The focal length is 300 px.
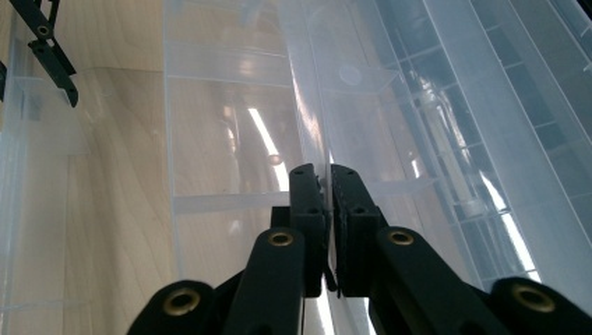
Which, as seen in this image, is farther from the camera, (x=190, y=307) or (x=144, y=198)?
(x=144, y=198)

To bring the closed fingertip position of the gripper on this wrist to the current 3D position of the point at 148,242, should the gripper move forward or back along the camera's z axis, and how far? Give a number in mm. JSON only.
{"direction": "forward", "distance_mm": 141}

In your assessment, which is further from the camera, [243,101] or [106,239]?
[243,101]

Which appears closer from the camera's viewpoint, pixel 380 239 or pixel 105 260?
pixel 380 239

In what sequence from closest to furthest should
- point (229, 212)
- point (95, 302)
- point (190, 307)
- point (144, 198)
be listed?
point (190, 307)
point (95, 302)
point (144, 198)
point (229, 212)

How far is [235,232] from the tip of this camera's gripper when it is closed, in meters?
0.191

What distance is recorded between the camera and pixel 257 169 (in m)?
0.316

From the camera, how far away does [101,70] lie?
292 mm

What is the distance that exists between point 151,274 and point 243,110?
184mm

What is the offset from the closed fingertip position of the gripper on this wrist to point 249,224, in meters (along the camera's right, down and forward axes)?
(-0.053, 0.048, 0.180)

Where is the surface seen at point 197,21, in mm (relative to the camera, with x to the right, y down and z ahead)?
(-115, -172, 356)

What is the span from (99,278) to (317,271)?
22.5 centimetres

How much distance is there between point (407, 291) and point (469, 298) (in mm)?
10

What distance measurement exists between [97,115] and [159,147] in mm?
61

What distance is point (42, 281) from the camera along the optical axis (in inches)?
8.55

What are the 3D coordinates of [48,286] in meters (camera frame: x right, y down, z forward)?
(-0.178, 0.086, 0.217)

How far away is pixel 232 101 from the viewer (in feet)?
1.098

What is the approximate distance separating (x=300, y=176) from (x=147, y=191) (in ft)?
0.699

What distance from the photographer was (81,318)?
218 mm

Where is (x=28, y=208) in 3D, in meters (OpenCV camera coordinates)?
(-0.203, 0.031, 0.229)

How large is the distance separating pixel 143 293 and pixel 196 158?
0.125m

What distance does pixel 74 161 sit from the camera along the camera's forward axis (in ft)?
0.833

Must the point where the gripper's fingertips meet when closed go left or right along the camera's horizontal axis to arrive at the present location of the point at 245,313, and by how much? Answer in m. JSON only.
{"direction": "left", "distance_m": 0.017}

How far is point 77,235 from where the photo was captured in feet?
0.772

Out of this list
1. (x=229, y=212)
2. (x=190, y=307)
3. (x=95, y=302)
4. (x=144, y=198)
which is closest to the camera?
(x=190, y=307)

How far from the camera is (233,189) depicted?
0.299 metres

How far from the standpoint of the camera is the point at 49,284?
218 mm
